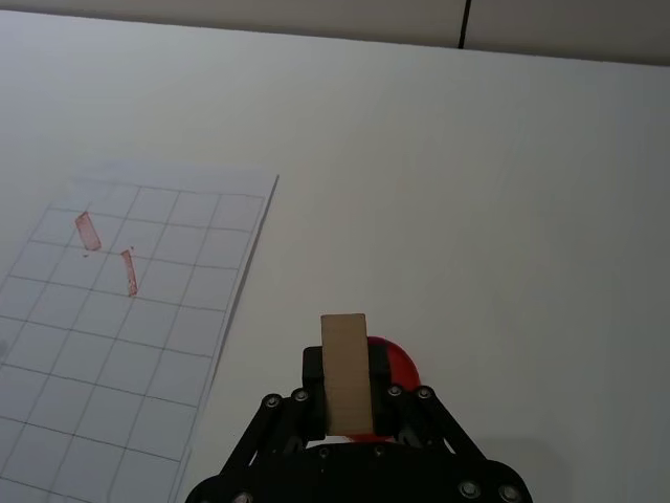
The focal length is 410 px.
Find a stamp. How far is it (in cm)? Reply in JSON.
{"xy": [344, 373], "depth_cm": 16.0}
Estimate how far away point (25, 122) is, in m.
0.415
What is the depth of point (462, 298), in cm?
29.0
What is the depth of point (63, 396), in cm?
28.6
